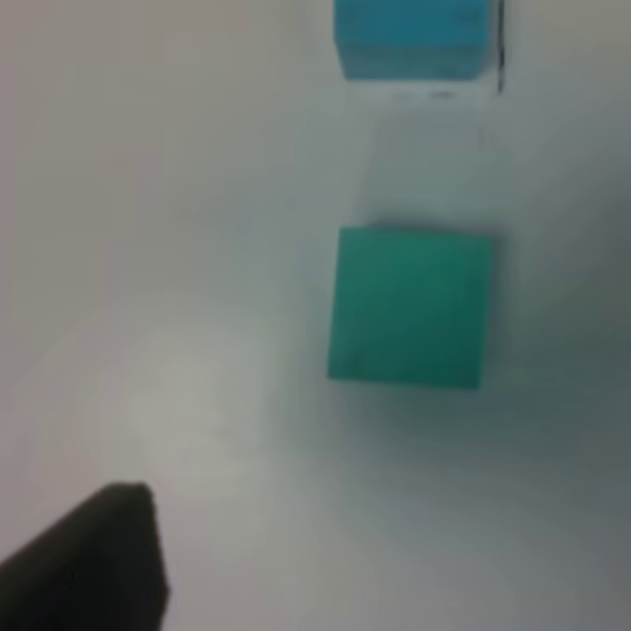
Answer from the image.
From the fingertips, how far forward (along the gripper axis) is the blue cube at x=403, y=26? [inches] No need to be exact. 5
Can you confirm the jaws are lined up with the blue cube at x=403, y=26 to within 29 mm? No
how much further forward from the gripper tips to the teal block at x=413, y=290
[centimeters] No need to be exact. 11
